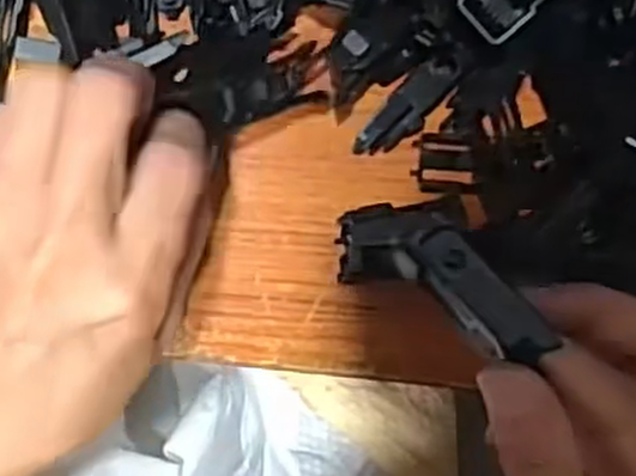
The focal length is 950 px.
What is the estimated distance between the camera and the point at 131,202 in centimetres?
23.8

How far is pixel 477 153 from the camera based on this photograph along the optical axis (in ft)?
1.069

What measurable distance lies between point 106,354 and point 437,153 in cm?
14.4

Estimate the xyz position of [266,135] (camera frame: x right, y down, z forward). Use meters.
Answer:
(-0.018, -0.035, 0.321)

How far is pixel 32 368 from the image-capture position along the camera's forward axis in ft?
0.777

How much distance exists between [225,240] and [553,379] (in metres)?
0.119

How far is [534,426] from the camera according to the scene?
24.4cm

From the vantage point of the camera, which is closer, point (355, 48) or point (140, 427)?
point (355, 48)

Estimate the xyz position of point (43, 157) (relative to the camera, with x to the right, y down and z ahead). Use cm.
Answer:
(-6.8, -2.0, 22.5)

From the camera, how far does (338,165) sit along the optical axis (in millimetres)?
327

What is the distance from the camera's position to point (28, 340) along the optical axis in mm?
234

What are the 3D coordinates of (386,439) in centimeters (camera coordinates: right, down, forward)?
(2.6, 8.2, 40.0)

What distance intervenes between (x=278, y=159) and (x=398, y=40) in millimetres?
57

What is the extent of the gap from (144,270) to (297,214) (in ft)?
0.324

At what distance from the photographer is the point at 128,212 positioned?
0.780 feet

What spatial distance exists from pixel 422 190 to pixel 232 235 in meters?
0.066

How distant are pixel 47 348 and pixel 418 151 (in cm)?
15.0

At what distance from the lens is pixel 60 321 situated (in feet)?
0.754

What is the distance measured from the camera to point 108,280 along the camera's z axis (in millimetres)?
228
